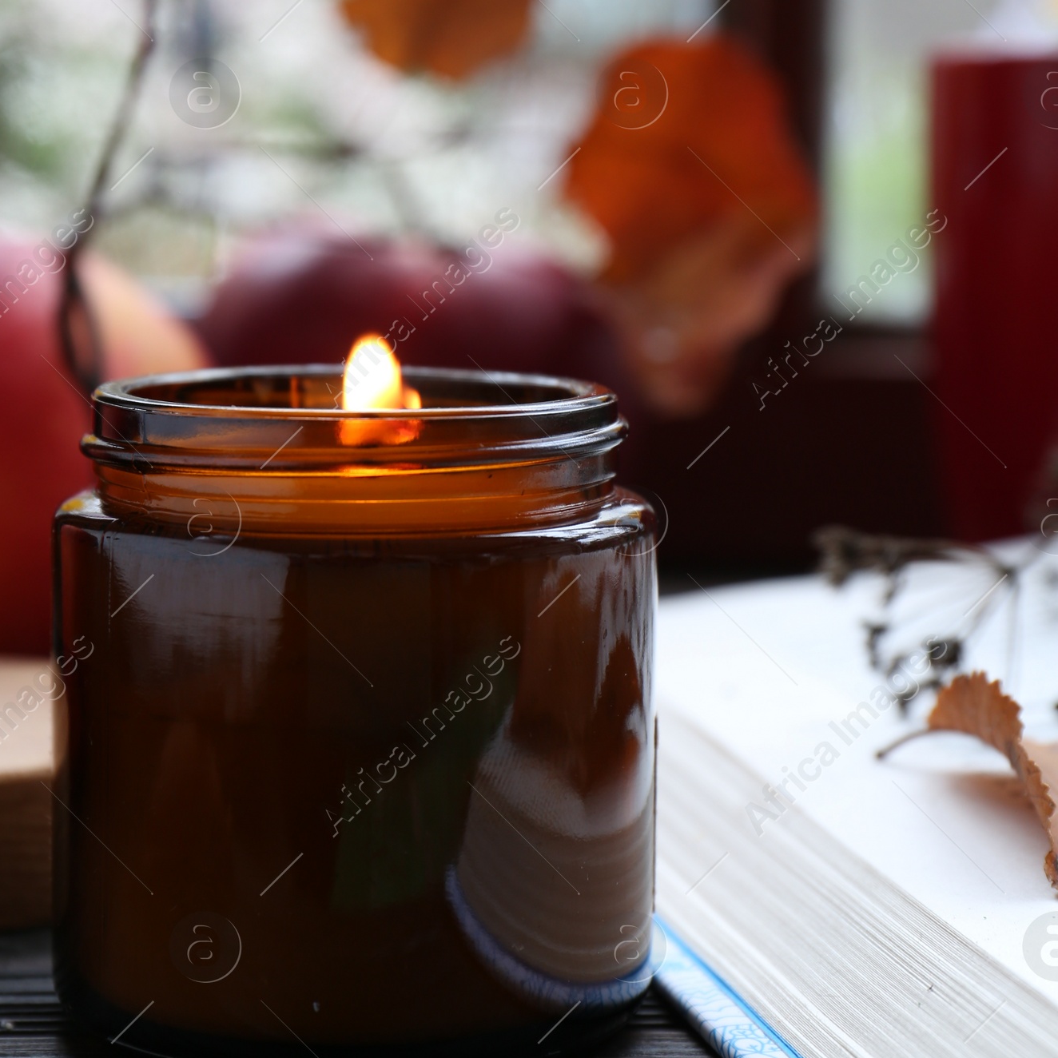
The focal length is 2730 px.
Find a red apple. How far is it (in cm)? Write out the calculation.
Location: (412, 308)
Edge pixels: (217, 292), (608, 323)
Size in pixels = √((608 − 217)² + (323 − 292)²) = 392 px
Physical size ≈ 6.9 cm
Depth = focal length × physical size / size in pixels = 2730 × 6.9 / 392 = 48.1 cm
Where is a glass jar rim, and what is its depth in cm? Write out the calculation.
Location: (340, 434)
Edge pixels: (94, 423), (623, 423)
Size in pixels = 623 − 94 = 529 px
Physical size ≈ 6.2 cm
Depth = focal length × physical size / size in pixels = 2730 × 6.2 / 529 = 32.0 cm
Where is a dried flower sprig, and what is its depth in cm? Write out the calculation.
Location: (896, 572)
Edge pixels: (819, 566), (1016, 622)
Size in pixels = √((1016 − 819)² + (622 − 566)²) = 205 px
Physical size ≈ 3.0 cm
Depth = focal length × physical size / size in pixels = 2730 × 3.0 / 205 = 40.0 cm
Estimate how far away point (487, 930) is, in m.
0.311
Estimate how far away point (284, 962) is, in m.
0.308
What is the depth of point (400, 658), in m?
0.309
